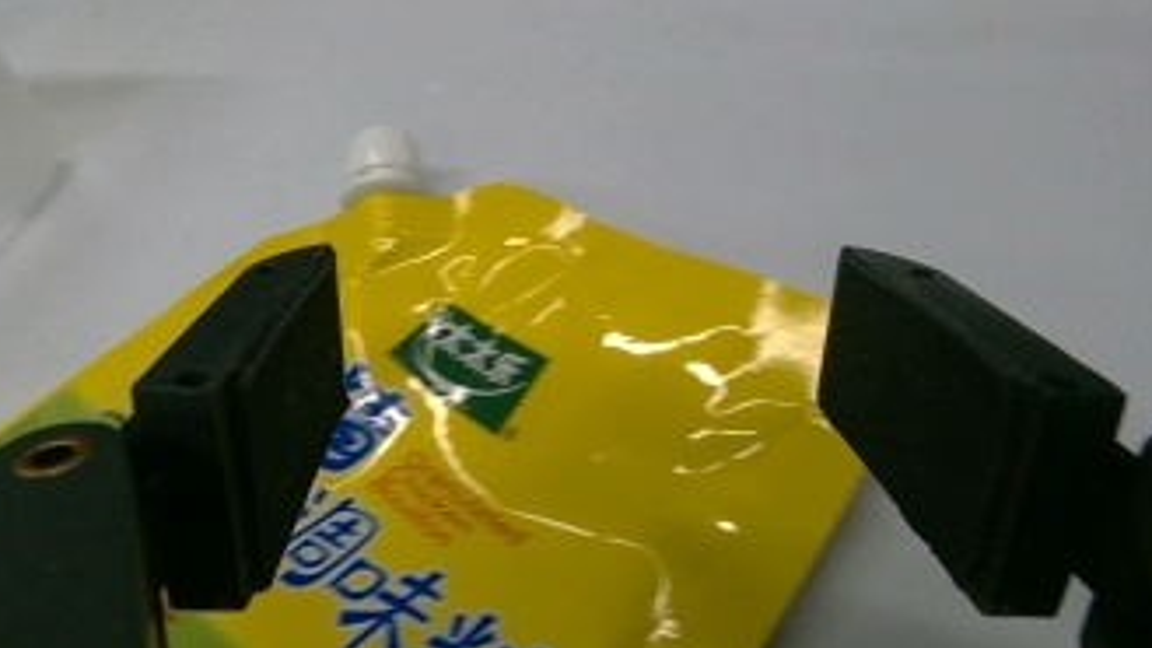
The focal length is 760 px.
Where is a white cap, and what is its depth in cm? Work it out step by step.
Location: (379, 148)
Endpoints: (348, 168), (417, 155)
Size in pixels = sqrt((417 - 348)^2 + (168 - 155)^2) = 70 px
Real size ≈ 1.9 cm
Distance = focal length * real size / size in pixels = 760 * 1.9 / 70 = 20.6 cm
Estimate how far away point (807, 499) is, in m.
0.129
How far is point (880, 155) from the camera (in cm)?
18.4
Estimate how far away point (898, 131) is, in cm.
18.7
